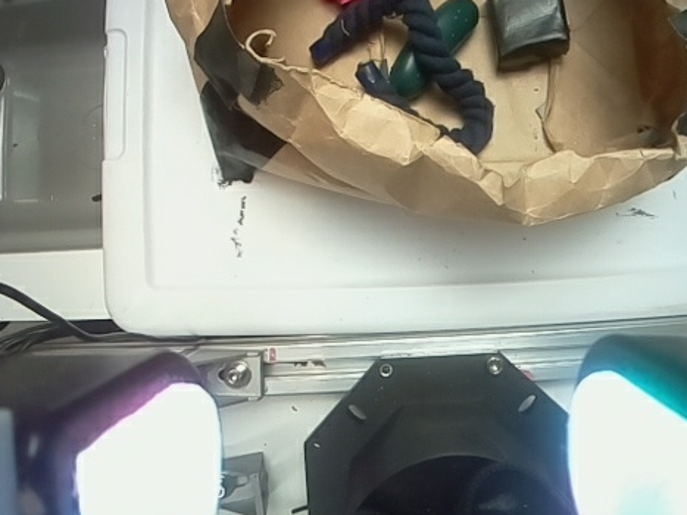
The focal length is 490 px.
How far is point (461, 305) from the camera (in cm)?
28.3
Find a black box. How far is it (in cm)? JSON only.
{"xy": [527, 15], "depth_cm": 27.3}
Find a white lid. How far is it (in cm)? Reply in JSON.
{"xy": [446, 261], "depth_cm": 28.6}
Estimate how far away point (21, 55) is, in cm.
33.0
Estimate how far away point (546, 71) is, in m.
0.291
